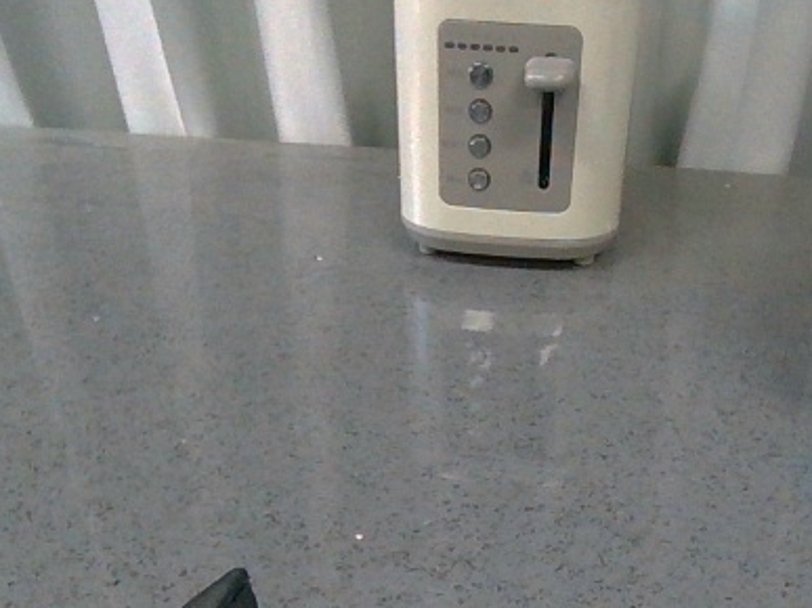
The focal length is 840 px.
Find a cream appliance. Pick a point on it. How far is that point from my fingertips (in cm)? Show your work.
Where the fingertips would meet: at (593, 601), depth ≈ 10.2 cm
Cream appliance: at (513, 30), depth ≈ 48.0 cm
Ahead = object depth - fingertip depth = 48.0 - 10.2 = 37.8 cm
Right of the fingertips ≈ -1.3 cm
Down from the fingertips ≈ -24.9 cm
Distance = √(ahead² + right² + down²) = √(37.8² + (-1.3)² + (-24.9)²) = 45.3 cm
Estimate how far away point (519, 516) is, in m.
0.35
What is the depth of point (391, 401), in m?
0.42
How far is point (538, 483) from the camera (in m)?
0.37
